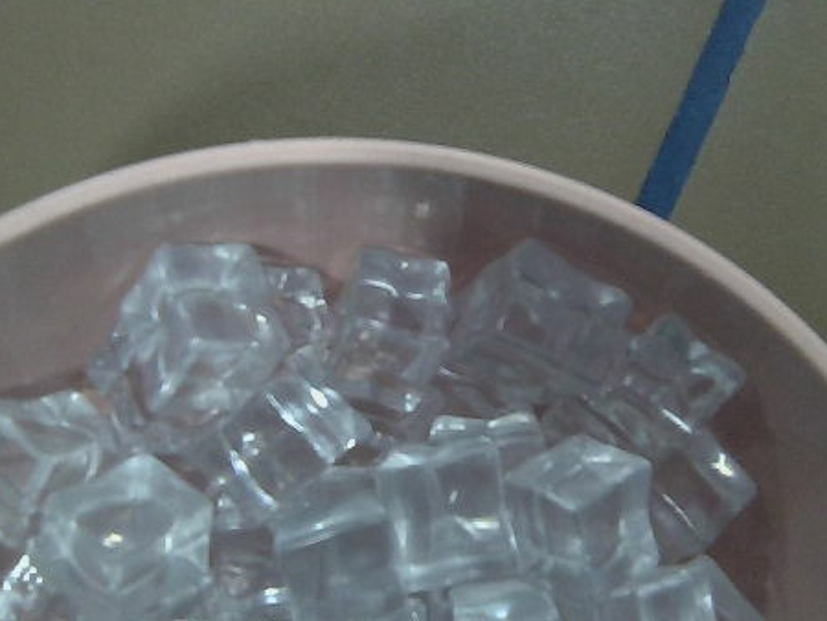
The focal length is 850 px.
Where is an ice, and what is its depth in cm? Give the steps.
Pixel: (201, 337)
Opposite edges: (132, 287), (250, 395)
Apparent span = sqrt((250 - 132)^2 + (395 - 287)^2) = 160 px
True span ≈ 2.9 cm
Depth = focal length * true span / apparent span = 850 * 2.9 / 160 = 15.4 cm
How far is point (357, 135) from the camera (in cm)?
21.4
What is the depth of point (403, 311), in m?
0.17
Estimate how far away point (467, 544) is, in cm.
16.1
